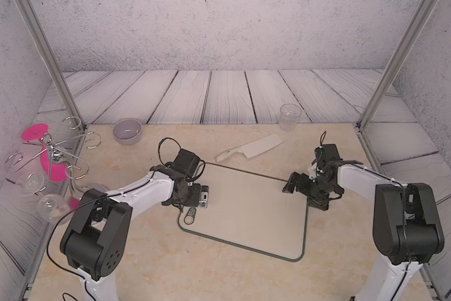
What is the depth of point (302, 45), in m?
1.005
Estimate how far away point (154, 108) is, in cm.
121.1
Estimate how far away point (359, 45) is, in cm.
101.2
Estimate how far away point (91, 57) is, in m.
1.042
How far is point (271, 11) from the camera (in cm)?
92.4
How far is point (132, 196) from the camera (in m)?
0.563
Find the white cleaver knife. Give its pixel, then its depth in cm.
(249, 150), 115.1 cm
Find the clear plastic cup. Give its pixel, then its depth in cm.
(290, 112), 122.1 cm
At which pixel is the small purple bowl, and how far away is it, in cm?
(126, 131), 117.9 cm
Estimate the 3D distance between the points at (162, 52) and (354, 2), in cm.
62.1
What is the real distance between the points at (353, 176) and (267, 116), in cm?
61.4
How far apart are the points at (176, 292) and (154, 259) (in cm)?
11.8
